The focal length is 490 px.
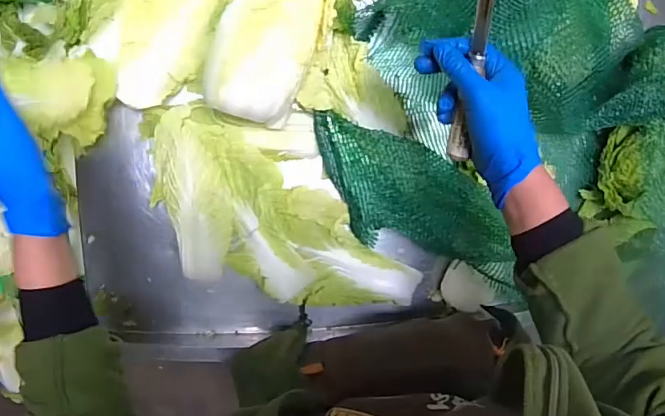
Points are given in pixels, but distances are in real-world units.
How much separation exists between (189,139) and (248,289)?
196mm

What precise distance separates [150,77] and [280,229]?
23.5 centimetres

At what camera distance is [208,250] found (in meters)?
0.560

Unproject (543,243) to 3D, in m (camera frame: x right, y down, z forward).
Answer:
(0.178, 0.037, 0.392)

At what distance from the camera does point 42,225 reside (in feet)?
1.048

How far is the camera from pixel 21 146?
310 millimetres

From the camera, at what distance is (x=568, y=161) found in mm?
607

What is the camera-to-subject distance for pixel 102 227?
0.582 metres

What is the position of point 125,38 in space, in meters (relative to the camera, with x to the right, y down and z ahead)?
(-0.242, -0.190, 0.511)

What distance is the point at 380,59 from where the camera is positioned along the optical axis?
584mm

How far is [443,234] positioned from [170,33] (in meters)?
0.396

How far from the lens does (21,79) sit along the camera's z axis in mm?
496

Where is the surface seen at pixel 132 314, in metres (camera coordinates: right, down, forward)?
(-0.256, 0.151, 0.605)

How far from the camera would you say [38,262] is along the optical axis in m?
0.326

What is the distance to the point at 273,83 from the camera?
49.4 centimetres
